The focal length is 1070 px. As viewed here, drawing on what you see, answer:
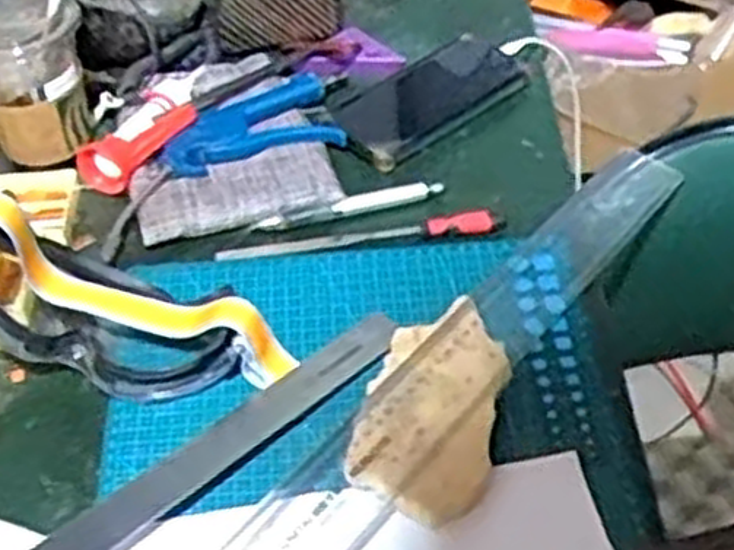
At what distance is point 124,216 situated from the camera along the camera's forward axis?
0.75m

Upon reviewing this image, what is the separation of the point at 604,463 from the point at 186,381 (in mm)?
248

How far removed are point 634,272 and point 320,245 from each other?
245 mm

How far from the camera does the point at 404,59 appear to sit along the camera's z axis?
891 mm

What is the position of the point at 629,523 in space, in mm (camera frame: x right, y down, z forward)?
(146, 138, 603)

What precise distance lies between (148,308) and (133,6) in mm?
353

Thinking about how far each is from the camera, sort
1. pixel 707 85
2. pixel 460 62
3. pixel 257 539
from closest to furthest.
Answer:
pixel 257 539, pixel 460 62, pixel 707 85

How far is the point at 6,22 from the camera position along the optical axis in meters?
0.76

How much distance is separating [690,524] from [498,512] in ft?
1.44

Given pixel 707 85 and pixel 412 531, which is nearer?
pixel 412 531

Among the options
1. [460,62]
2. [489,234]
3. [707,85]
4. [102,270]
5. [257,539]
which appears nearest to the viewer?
[257,539]

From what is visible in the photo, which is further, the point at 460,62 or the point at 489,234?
the point at 460,62

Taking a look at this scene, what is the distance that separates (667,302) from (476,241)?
184 millimetres

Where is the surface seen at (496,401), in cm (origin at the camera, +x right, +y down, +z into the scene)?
(7.5, 7.3, 62.2)

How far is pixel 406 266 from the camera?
2.370ft

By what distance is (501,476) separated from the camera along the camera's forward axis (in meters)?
0.59

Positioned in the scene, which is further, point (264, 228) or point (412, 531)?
point (264, 228)

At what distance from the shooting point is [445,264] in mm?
720

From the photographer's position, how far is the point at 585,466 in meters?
0.60

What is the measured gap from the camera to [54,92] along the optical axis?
2.509 feet

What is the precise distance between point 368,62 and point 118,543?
481mm

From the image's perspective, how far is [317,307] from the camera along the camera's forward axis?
70.3 cm

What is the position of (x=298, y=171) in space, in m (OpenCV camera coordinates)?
(-0.051, -0.076, 0.784)
